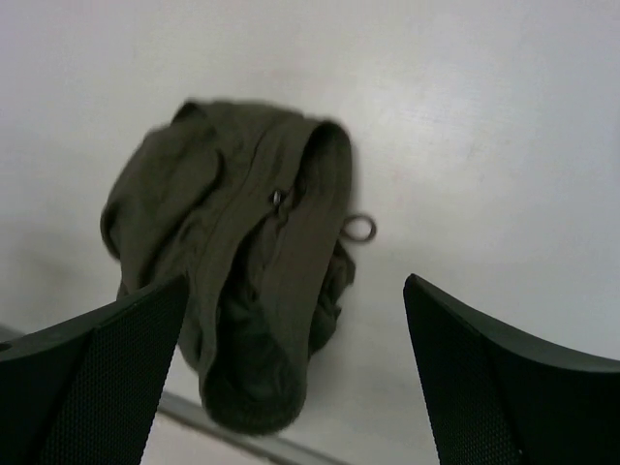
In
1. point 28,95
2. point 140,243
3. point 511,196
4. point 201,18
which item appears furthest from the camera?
point 28,95

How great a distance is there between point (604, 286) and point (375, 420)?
0.810ft

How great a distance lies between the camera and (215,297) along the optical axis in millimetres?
337

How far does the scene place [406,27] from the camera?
0.358m

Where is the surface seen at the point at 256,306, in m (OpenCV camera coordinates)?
(-0.051, 0.064, 0.356)

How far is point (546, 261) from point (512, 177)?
8.0cm

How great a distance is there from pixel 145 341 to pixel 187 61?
39.6cm

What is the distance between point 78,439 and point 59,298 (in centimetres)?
50.2

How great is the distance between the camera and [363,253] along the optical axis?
0.382m

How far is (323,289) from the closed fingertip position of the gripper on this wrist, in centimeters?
20.7

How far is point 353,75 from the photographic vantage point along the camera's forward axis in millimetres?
374

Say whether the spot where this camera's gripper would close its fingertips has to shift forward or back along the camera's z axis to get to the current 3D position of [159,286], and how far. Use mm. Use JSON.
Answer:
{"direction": "back", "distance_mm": 23}

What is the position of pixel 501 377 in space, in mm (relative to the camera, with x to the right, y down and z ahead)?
(38, 28, 75)

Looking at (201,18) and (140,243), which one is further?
(201,18)

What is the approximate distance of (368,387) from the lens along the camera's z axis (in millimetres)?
388

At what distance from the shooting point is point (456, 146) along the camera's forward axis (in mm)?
352

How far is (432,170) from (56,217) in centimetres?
46.6

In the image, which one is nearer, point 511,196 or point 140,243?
point 511,196

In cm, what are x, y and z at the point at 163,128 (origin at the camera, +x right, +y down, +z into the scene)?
(-15.8, -11.8, 40.5)

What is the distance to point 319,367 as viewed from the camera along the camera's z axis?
402 mm

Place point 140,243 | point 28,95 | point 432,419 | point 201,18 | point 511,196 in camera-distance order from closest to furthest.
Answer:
1. point 432,419
2. point 511,196
3. point 140,243
4. point 201,18
5. point 28,95

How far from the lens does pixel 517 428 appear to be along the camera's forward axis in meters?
0.069

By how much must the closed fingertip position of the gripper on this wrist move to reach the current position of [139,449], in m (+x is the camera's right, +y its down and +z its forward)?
(-0.044, 0.046, -0.039)

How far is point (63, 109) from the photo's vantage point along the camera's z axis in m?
0.476

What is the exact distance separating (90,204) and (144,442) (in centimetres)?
43.5

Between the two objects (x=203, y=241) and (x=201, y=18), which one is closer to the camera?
(x=203, y=241)

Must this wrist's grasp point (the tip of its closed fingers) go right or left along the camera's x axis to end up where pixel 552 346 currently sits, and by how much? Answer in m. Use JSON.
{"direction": "right", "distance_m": 0.057}
